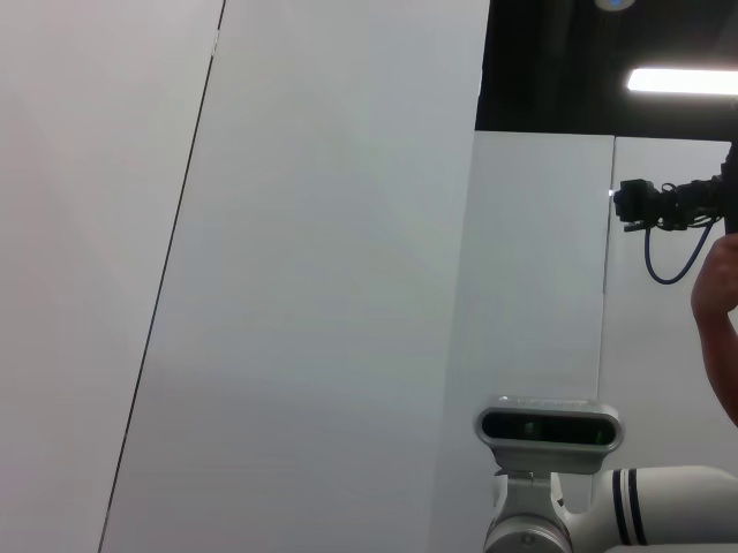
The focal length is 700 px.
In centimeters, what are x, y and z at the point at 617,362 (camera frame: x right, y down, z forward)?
(48.3, 15.7, 133.6)

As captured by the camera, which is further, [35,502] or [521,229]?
[521,229]

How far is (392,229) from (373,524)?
1.118 ft

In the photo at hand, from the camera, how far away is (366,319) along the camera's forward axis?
2.714 ft

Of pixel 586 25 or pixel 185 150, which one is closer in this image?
pixel 185 150

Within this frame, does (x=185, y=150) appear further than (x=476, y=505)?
No

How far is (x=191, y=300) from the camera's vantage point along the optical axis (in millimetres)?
848

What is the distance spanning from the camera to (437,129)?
2.914 ft

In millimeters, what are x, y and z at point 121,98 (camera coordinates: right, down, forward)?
(-268, -203, 791)

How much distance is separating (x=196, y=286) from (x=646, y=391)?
0.883 m

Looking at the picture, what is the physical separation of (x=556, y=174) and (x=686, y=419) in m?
0.553

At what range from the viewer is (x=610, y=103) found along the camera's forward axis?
4.154 m

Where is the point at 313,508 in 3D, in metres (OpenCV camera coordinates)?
(-0.054, 0.254, 0.782)

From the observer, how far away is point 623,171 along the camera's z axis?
4.811 feet

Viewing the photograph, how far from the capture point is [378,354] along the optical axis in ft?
2.675

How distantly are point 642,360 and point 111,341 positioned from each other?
980 mm

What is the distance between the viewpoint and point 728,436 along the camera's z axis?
4.168 ft

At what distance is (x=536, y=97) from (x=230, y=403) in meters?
3.795

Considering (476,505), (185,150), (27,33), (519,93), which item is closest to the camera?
(27,33)

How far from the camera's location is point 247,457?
0.797 meters

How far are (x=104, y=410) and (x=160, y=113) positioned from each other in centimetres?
35.9

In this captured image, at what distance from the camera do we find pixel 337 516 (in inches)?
30.66

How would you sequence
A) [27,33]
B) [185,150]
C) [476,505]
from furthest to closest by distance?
[476,505] > [185,150] > [27,33]
